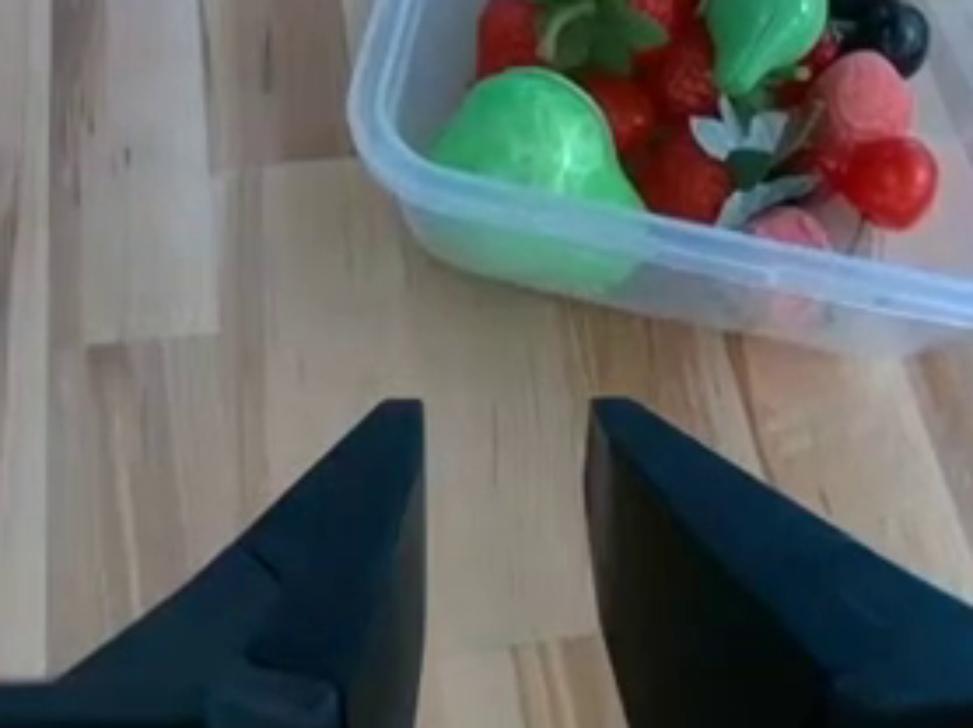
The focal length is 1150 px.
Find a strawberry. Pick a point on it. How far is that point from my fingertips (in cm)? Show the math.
Where the fingertips would meet: pixel (516, 450), depth ≈ 10.9 cm
Strawberry: pixel (684, 176), depth ≈ 30.0 cm
Ahead = object depth − fingertip depth = 30.0 − 10.9 = 19.1 cm
Right of the fingertips ≈ 6.3 cm
Down from the fingertips ≈ -3.9 cm
Straight-line distance = √(ahead² + right² + down²) = √(19.1² + 6.3² + (-3.9)²) = 20.5 cm
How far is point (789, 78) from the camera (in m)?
0.317
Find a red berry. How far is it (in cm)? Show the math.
Position in the image: (876, 173)
Edge pixels: (831, 183), (936, 183)
Size in the image = 936 − 831 = 105 px
True size ≈ 2.7 cm
Depth = focal length × true size ÷ size in the image = 1150 × 2.7 ÷ 105 = 29.6 cm
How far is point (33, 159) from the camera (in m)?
0.309
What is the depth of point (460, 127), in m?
0.286
